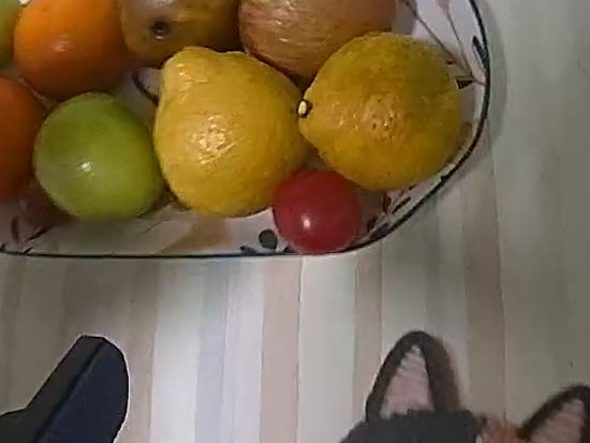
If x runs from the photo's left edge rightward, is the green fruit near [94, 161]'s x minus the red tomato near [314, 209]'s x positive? no
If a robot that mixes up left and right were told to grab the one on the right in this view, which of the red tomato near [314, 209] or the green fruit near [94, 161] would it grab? the green fruit
